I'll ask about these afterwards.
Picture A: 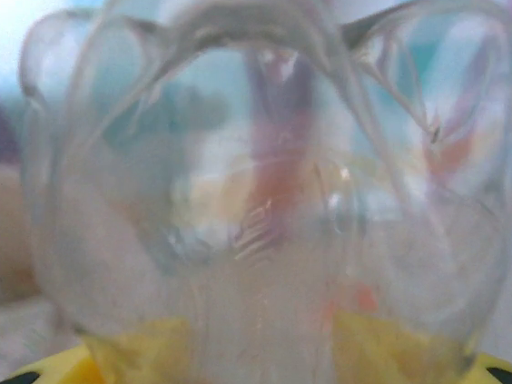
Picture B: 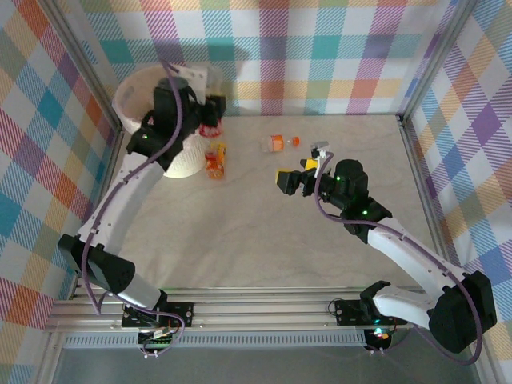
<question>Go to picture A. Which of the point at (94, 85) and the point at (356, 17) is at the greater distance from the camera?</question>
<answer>The point at (356, 17)</answer>
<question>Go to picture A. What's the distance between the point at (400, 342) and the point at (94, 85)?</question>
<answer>Roughly 13.3 inches</answer>
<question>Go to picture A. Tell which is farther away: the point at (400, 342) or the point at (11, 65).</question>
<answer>The point at (11, 65)</answer>
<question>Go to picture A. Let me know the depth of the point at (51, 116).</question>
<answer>Roughly 13.4 inches</answer>
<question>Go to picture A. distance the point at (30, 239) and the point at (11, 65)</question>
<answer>Roughly 6.4 inches</answer>
